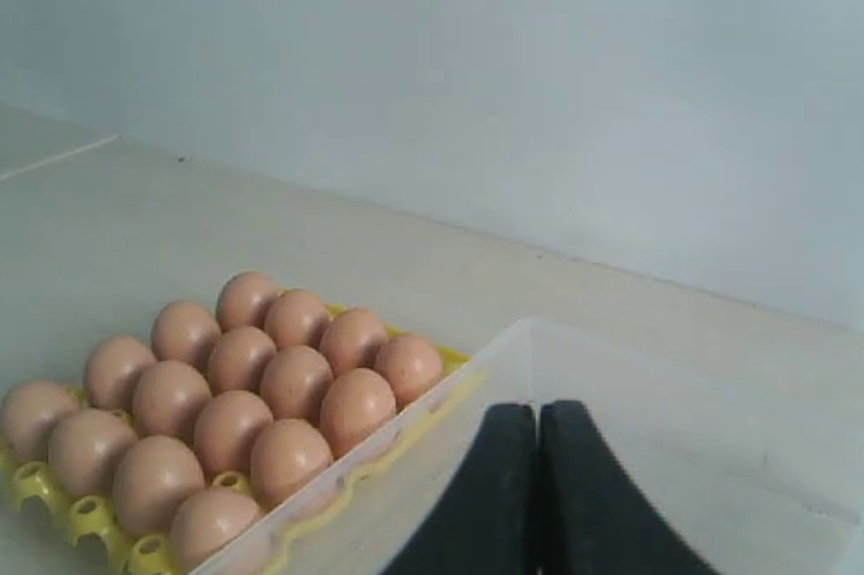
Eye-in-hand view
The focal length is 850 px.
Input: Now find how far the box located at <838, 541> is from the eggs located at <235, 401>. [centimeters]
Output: About 33.6 cm
